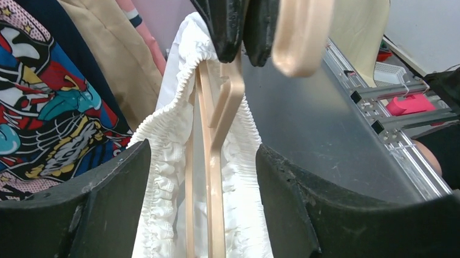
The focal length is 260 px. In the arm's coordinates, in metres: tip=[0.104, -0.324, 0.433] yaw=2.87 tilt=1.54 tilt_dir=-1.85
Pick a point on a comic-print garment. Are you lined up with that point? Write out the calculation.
Comic-print garment: at (38, 131)
Spot straight below the gripper: (200, 146)
Offset right in the image ≈ -0.202 m
Offset up in the image ≈ 0.118 m
Image right, in the arm's axes = (cos(yaw), sin(yaw)) = (cos(2.87), sin(2.87)) = (-0.963, 0.268)
Image up, in the arm's axes = (-sin(yaw), cos(yaw)) = (-0.268, -0.963)
Move = offset right × image right + offset up × image up = -0.202 × (-0.963, 0.268) + 0.118 × (-0.268, -0.963) = (0.163, -0.168) m
Target = tip + move = (0.104, -0.324) + (0.163, -0.168) = (0.267, -0.492) m
Distance to move = √(0.163² + (-0.168)²) = 0.234 m
Lined up (within 0.02 m)? 0.234 ≥ 0.02, so no
